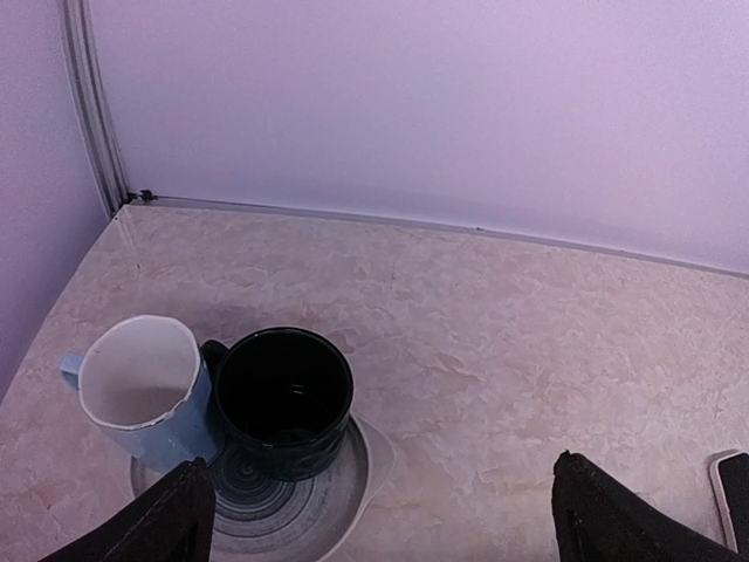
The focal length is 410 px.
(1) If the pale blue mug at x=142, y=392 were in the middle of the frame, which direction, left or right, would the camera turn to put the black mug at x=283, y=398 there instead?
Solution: Right.
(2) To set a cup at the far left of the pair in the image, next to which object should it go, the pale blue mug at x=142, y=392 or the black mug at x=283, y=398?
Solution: The pale blue mug.
